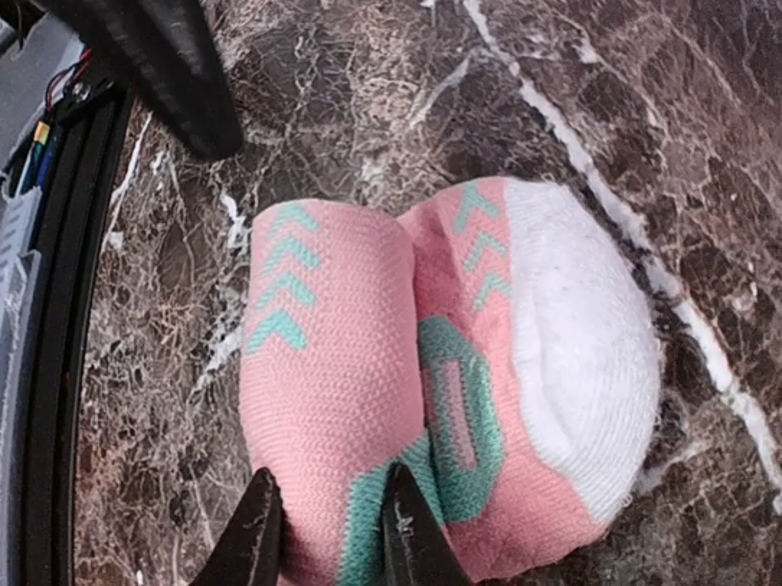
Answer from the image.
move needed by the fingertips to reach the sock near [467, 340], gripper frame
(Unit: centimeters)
Right: 2.9 centimeters; up: 2.3 centimeters; forward: 2.2 centimeters.
